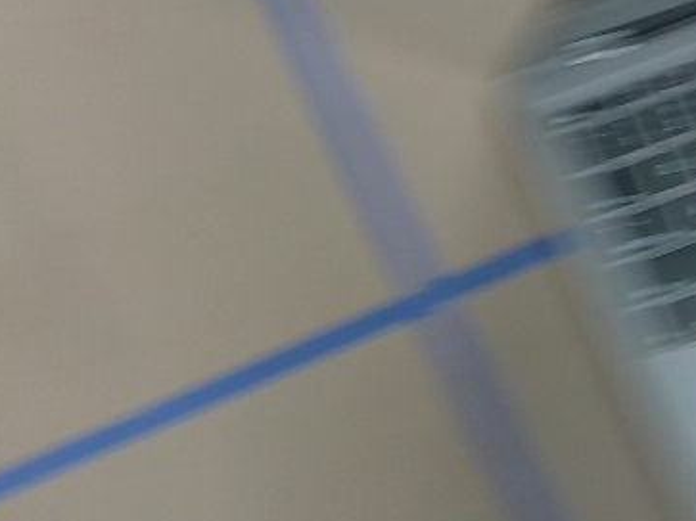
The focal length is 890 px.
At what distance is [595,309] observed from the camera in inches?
13.88

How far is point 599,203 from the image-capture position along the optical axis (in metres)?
0.351

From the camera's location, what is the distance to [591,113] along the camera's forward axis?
1.148ft

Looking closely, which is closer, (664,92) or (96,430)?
(664,92)

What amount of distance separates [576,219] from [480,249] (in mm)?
41

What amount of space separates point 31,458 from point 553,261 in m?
0.223

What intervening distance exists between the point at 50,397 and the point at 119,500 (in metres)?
0.050

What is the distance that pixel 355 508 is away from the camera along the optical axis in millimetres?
363

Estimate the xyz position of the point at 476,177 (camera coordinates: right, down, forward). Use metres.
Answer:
(0.052, -0.034, 0.356)

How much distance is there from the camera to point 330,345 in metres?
0.362

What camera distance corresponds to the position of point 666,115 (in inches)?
13.56

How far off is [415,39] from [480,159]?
5.6 centimetres

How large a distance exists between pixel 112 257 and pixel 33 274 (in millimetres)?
32

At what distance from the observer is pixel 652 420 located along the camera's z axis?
0.351m

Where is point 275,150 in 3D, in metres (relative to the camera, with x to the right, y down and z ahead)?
(-0.029, -0.045, 0.363)

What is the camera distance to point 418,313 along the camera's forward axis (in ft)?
1.178

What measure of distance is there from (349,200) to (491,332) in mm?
78

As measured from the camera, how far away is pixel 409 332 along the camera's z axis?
1.179ft

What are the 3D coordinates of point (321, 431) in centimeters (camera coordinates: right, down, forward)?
(-1.0, 6.8, 36.3)
